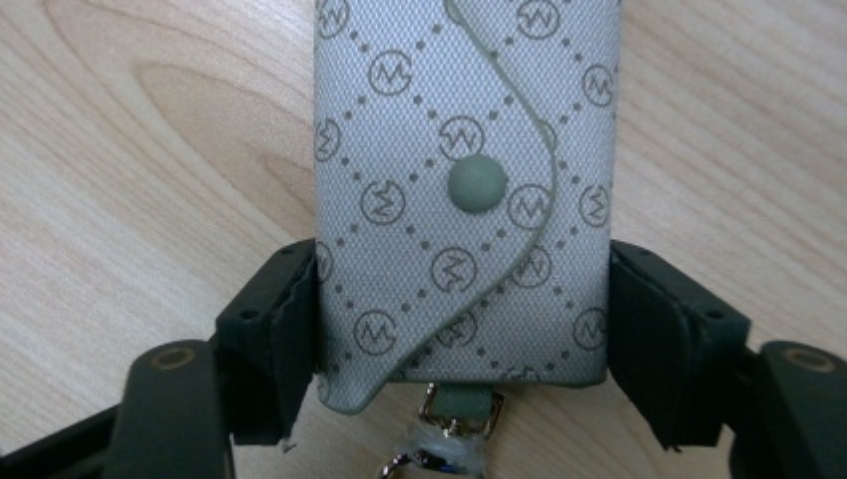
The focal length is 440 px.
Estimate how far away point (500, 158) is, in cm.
7.3
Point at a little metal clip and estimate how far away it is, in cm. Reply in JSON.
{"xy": [440, 440], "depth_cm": 9.9}
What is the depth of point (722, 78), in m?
0.106
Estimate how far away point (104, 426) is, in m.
0.061
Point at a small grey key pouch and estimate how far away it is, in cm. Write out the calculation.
Location: (464, 188)
Endpoints: (318, 206), (608, 206)
Span in pixels = 608 − 318 = 290 px
Actual span ≈ 5.2 cm
Distance from the camera = focal length × actual span ÷ span in pixels = 440 × 5.2 ÷ 290 = 7.9 cm
